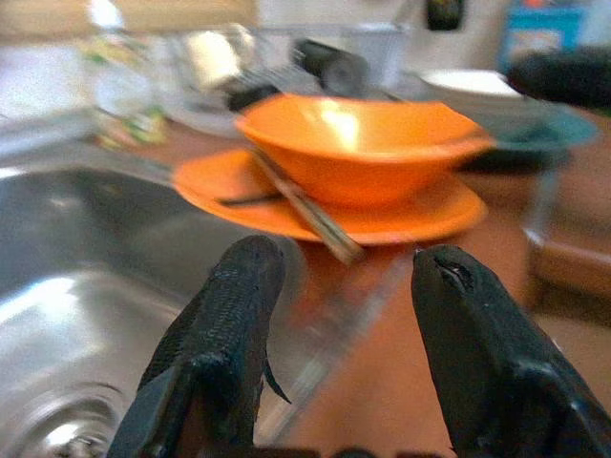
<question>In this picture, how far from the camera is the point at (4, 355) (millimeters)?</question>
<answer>Roughly 383 millimeters.</answer>
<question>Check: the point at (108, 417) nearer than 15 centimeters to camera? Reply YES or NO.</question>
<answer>NO.</answer>
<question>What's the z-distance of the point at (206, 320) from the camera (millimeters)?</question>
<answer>Roughly 65 millimeters.</answer>
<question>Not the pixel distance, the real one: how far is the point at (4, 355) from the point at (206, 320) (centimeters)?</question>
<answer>Roughly 44.2 centimeters.</answer>
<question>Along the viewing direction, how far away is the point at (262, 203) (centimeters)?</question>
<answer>Roughly 29.3 centimeters.</answer>
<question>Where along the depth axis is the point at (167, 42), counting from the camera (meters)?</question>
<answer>Roughly 0.609 meters.</answer>
